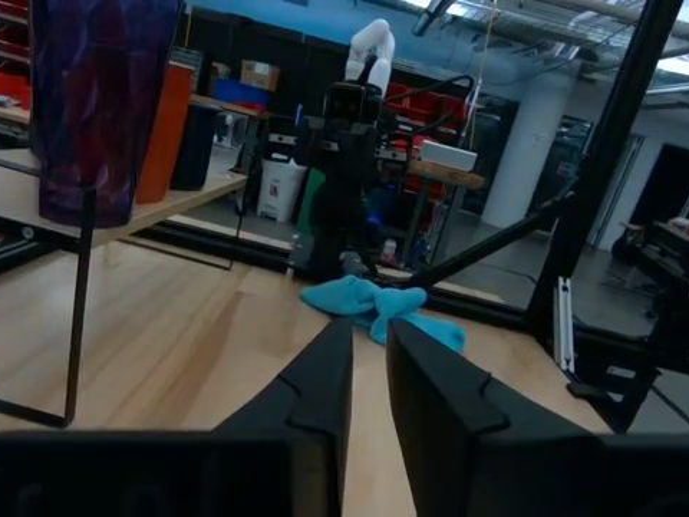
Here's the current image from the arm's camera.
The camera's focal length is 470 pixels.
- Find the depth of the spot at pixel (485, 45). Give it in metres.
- 4.752 metres
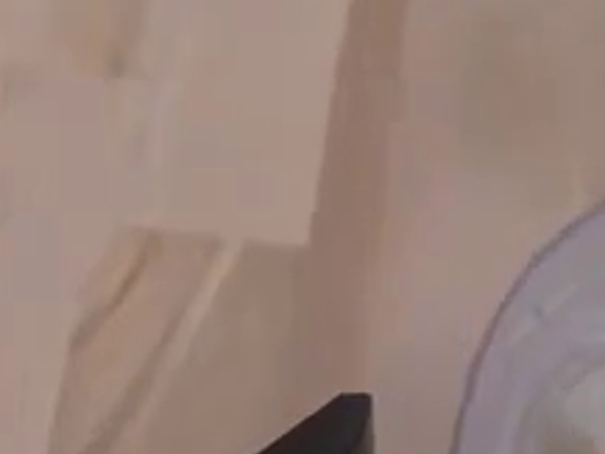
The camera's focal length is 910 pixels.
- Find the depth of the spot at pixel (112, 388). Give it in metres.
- 0.194 metres
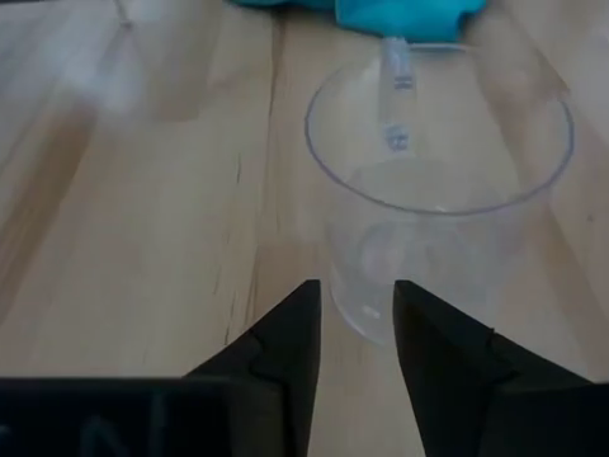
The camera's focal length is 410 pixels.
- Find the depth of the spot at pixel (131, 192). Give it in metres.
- 0.227 metres
